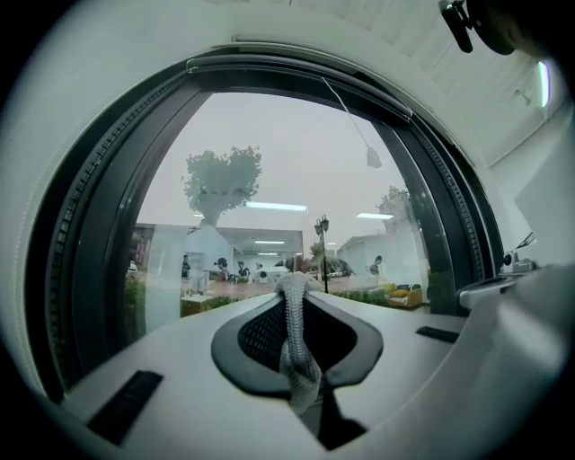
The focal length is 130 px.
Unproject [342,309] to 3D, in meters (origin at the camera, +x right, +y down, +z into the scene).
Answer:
(0.033, 0.052, 0.076)

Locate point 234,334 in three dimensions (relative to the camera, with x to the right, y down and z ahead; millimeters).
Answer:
(-27, 52, 53)

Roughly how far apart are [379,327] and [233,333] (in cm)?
7.3

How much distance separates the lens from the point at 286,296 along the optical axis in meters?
0.097

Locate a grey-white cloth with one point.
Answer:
(296,346)

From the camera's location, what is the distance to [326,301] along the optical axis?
0.289ft

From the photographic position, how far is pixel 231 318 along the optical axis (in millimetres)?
67

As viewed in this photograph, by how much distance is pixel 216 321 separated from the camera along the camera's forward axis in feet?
0.204

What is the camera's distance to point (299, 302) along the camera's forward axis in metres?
0.095

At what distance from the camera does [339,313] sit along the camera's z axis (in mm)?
72

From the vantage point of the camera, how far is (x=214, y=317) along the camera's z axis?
0.215 ft

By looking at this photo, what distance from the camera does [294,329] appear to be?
0.289 ft
